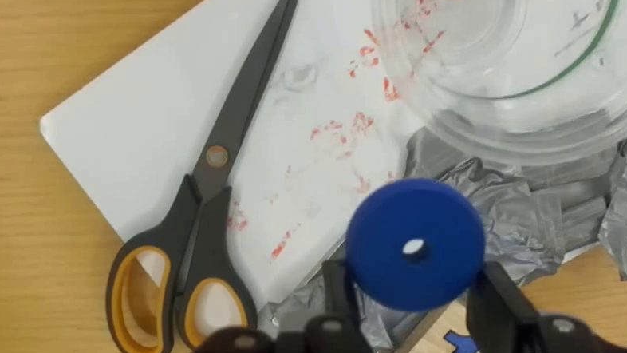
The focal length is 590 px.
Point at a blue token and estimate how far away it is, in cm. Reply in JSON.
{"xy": [416, 234], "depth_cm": 15.5}
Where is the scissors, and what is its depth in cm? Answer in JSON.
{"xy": [147, 298], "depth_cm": 30.9}
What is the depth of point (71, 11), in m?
0.270
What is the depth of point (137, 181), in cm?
28.6
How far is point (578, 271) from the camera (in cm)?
30.3
